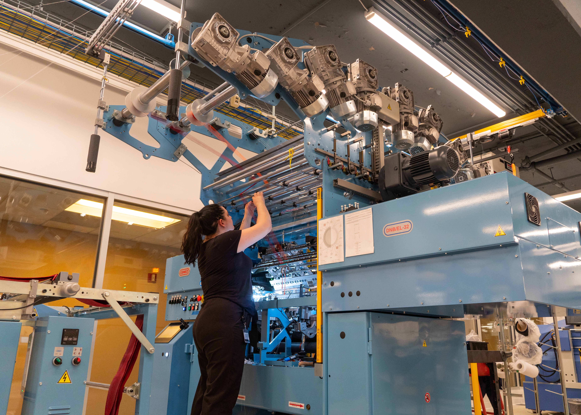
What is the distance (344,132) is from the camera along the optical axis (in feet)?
10.4

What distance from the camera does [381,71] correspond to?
18.2 feet

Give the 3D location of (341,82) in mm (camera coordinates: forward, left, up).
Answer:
(2914, -351, 862)

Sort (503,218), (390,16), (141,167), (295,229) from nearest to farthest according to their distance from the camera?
(503,218) → (295,229) → (390,16) → (141,167)

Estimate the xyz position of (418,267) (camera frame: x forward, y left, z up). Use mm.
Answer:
(2150, -652, -309)

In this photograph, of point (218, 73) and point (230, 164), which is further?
point (230, 164)

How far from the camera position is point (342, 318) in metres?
2.44

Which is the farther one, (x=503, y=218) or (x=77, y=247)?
(x=77, y=247)

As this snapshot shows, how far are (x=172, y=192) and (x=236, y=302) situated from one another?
3452 millimetres

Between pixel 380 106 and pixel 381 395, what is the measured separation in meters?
1.92

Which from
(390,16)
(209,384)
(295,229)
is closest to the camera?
(209,384)

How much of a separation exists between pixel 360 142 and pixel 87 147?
3418 mm

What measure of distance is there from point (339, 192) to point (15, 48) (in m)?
4.02

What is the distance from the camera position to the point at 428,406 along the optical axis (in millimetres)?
2463

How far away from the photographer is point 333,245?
8.38ft

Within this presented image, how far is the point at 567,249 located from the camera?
231 centimetres

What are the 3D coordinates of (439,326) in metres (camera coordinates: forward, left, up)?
(2.71, -0.96, -0.76)

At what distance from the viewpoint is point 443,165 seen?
7.93 feet

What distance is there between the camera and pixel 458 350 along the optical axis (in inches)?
111

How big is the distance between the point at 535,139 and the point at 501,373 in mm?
4258

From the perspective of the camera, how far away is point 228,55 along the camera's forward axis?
7.96ft

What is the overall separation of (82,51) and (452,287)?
470 cm
